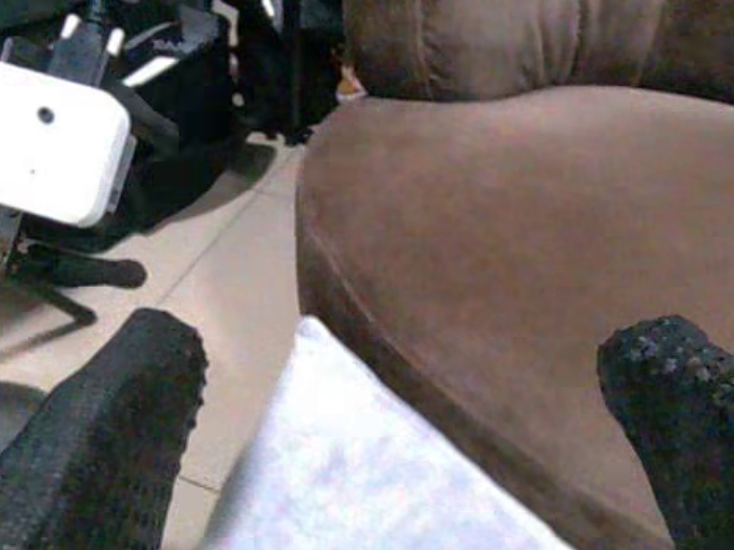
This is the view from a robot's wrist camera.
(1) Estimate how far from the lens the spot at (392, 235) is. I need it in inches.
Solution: about 18.5in
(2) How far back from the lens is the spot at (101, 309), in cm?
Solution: about 92.9cm
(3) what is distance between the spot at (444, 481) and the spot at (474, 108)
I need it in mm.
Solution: about 388mm
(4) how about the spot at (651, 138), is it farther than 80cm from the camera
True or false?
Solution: false
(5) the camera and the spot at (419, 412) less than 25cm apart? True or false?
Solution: false
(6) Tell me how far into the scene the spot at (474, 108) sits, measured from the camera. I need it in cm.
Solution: about 61.7cm
